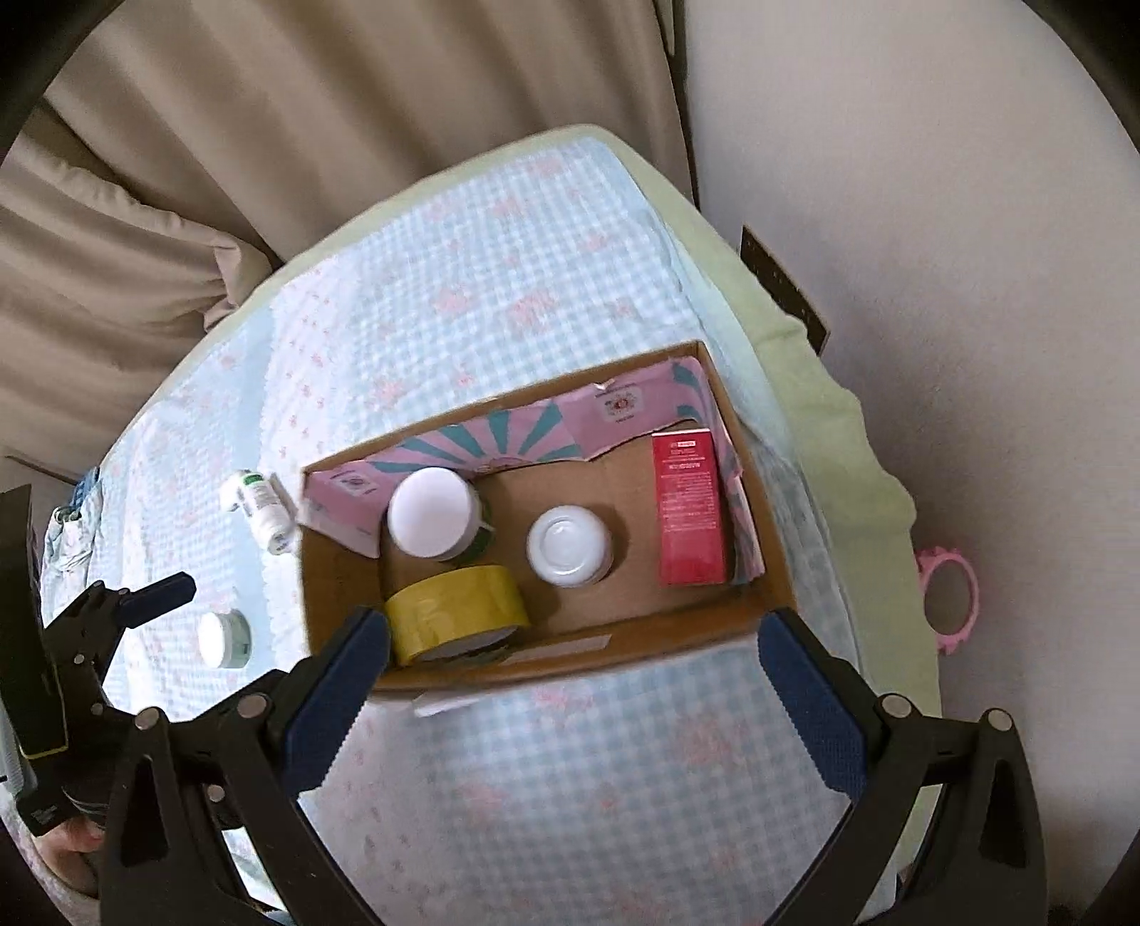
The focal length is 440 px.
A list of the two items meant to run from right to left was accidentally written left to right. Which item heads that mistaken list, the white pill bottle located at (x=247, y=490) or the white-capped jar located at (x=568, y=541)?
The white pill bottle.

If a cloth were dragged sideways across the view toward the right, which would be the final one it met, the white-capped jar or the white pill bottle located at (x=247, y=490)?
The white-capped jar.

